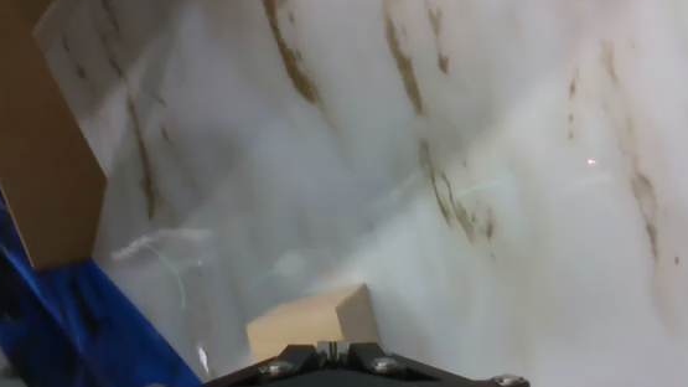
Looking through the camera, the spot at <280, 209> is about 14.6 inches away.
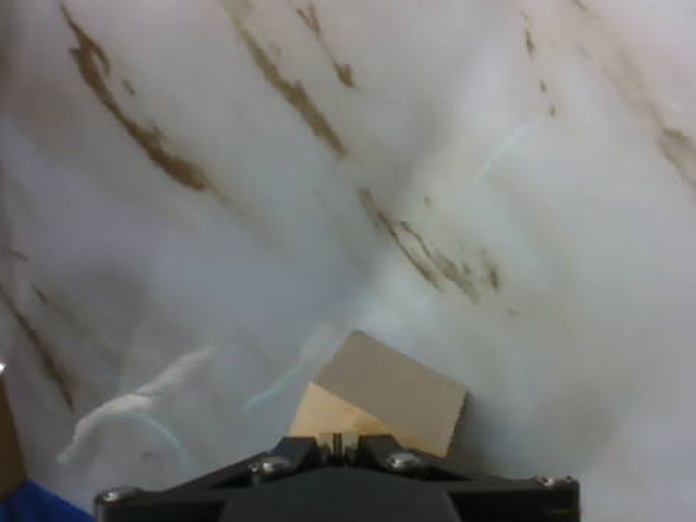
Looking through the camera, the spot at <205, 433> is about 14.6 inches away.
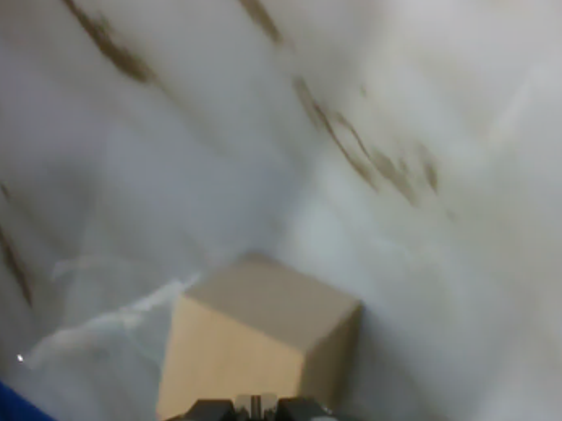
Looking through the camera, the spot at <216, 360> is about 11.3 inches away.
